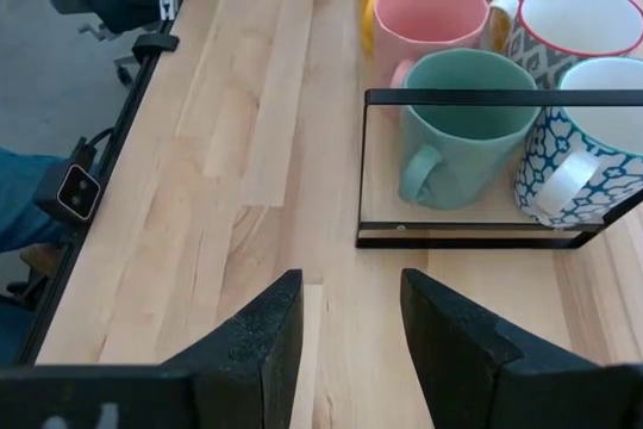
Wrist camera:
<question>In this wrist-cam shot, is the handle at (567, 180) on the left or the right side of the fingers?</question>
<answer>Right</answer>
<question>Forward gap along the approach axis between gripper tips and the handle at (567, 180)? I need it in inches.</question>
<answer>Around 4.9in</answer>
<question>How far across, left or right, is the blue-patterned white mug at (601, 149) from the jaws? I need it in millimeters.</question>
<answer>Right by 153mm</answer>
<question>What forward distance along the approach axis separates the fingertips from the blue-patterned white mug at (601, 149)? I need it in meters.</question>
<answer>Around 0.125m</answer>
